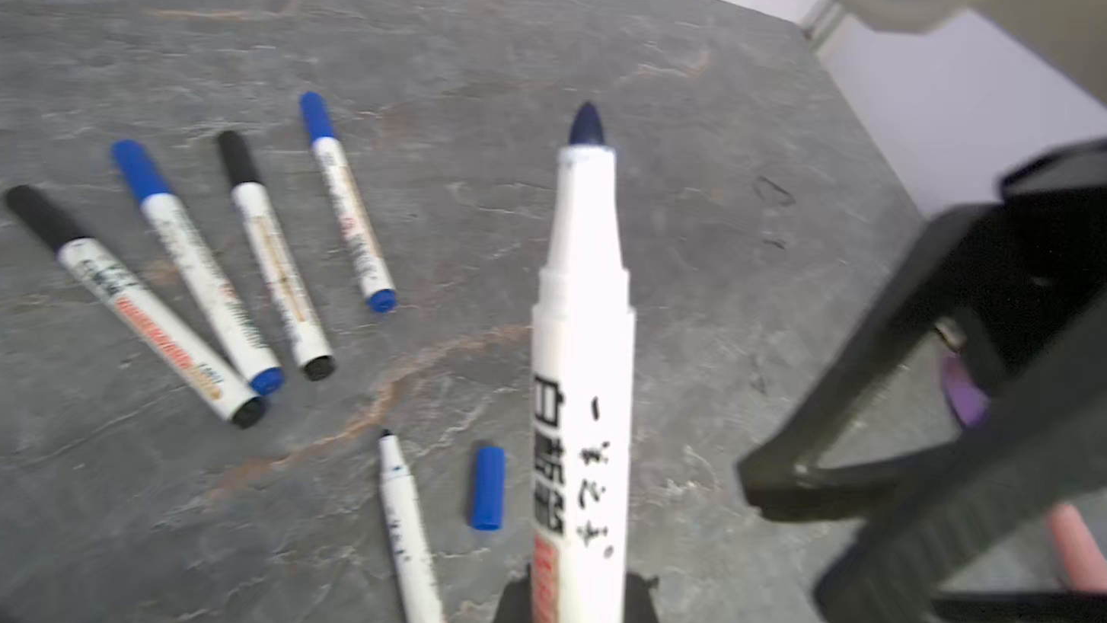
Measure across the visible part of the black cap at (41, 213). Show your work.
Actual size: about 3.2 cm
Endpoints: (14, 187), (69, 241)
Size in pixels = sqrt((69 - 14)^2 + (241 - 187)^2) = 77 px
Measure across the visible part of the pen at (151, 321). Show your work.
Actual size: about 13.9 cm
Endpoints: (12, 188), (256, 421)
Size in pixels = sqrt((256 - 12)^2 + (421 - 188)^2) = 337 px
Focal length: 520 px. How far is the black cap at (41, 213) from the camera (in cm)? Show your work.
Distance from the camera = focal length * actual size / size in pixels = 520 * 3.2 / 77 = 21.6 cm
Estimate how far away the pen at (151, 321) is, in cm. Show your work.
Distance from the camera = focal length * actual size / size in pixels = 520 * 13.9 / 337 = 21.4 cm
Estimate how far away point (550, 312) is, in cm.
6.4
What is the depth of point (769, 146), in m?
0.509
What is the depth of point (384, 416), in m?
0.244
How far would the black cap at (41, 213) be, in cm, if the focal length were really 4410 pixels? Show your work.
Distance from the camera = focal length * actual size / size in pixels = 4410 * 3.2 / 77 = 183.3 cm
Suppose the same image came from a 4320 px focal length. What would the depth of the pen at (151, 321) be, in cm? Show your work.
Distance from the camera = focal length * actual size / size in pixels = 4320 * 13.9 / 337 = 178.2 cm
